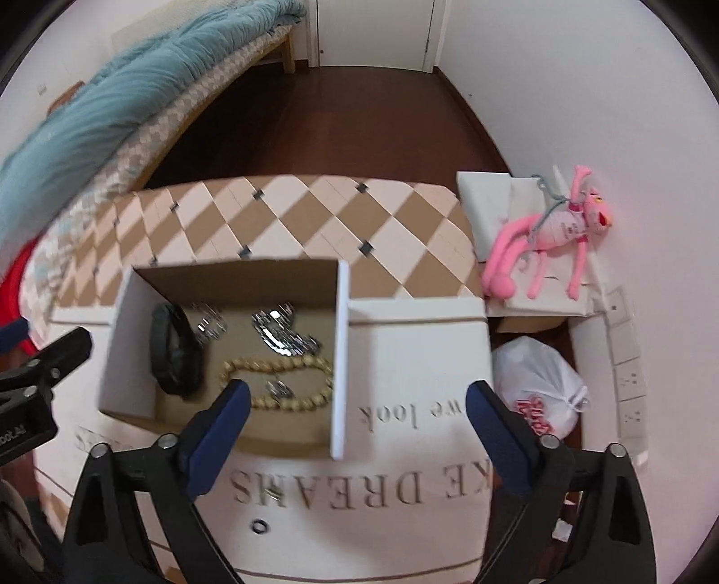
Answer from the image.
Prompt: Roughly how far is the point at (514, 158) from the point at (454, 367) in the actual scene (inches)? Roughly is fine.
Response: 41

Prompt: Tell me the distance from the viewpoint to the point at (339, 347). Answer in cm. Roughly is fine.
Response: 15

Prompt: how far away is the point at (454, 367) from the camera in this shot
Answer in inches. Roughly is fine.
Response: 9

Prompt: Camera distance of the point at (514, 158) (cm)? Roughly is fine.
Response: 85

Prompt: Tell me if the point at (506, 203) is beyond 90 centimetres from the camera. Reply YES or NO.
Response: NO

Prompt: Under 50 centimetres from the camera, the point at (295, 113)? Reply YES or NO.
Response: NO

